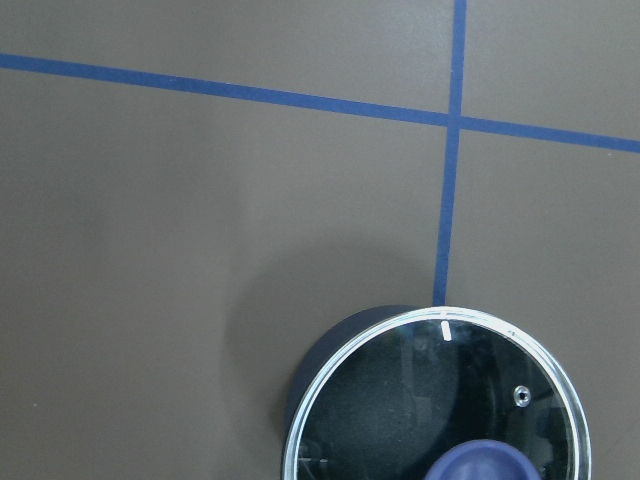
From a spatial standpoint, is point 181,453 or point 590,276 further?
point 590,276

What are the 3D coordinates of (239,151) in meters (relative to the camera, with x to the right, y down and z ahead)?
(-0.058, -0.065, 0.335)

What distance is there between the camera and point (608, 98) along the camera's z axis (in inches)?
14.69

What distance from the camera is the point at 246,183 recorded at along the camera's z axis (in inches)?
13.17

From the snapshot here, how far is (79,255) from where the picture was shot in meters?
0.318

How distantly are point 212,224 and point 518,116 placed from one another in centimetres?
24.9

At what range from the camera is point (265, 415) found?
330 millimetres

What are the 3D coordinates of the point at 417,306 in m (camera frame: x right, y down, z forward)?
(0.073, 0.048, 0.346)

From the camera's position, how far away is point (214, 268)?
0.329 meters

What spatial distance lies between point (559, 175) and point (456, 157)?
8.6 cm

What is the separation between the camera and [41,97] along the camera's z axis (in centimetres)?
31.9

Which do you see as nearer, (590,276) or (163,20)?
(163,20)

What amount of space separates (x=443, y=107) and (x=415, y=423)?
23.4cm

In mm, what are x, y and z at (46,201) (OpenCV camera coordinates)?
(-187, -28, 317)

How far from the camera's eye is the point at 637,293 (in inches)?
14.57

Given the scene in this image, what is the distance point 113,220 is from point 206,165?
0.074 meters

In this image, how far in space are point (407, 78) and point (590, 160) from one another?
0.161m

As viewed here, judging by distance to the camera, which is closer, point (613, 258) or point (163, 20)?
point (163, 20)

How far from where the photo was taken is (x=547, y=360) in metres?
0.270

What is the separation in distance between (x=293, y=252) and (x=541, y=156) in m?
0.209

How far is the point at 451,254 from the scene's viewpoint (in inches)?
13.85
